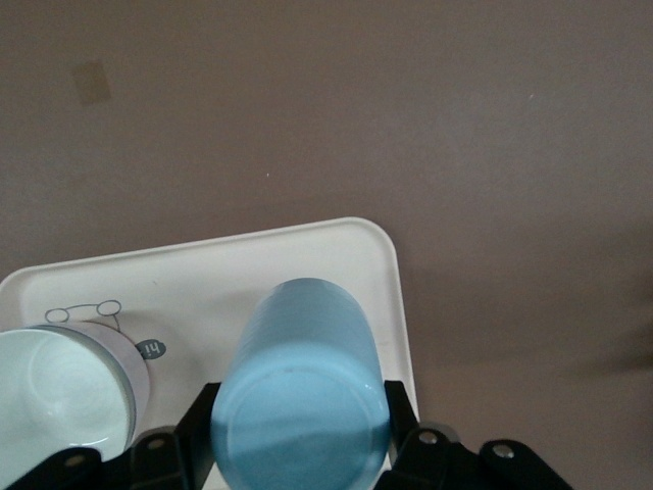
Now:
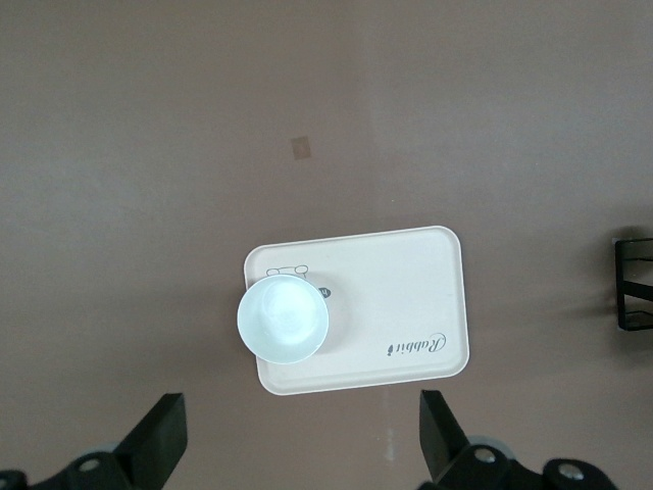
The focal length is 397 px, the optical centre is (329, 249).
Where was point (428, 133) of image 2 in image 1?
[325, 46]
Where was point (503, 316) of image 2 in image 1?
[482, 377]
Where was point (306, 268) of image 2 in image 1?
[118, 306]
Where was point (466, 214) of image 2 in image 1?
[406, 194]
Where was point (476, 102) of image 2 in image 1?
out of view
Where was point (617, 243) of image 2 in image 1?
out of view
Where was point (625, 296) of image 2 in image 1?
out of view
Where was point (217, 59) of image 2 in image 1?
out of view
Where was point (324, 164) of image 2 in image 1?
[137, 113]
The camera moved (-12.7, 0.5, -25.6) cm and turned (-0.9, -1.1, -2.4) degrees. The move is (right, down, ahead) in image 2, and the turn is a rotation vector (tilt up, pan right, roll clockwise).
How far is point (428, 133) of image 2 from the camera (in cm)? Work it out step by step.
Same point in image 1: (325, 46)
Lens distortion: small
With the camera's turn undone = (325, 46) rotated by (0.9, 1.1, 2.4) degrees = (341, 38)
Shift in y = 38 − 133 = -95 px
Pixels from centre = 38 − 249 = -211 px
Depth = (focal length × move down − pixels from centre × move ahead) ÷ shift = (397 × 0.5 − (-211) × (-25.6)) ÷ (-95) = (198.5 − 5401.6) ÷ (-95) = -5203.1 ÷ (-95) = 54.8 cm
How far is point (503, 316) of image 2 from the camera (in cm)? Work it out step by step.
Same point in image 1: (482, 377)
Lens distortion: small
With the camera's turn undone = (482, 377) rotated by (0.9, 1.1, 2.4) degrees = (485, 378)
Shift in y = 378 − 316 = 62 px
Pixels from centre = 378 − 249 = 129 px
Depth = (focal length × move down − pixels from centre × move ahead) ÷ shift = (397 × 0.5 − 129 × (-25.6)) ÷ 62 = (198.5 − (-3302.4)) ÷ 62 = 3500.9 ÷ 62 = 56.5 cm
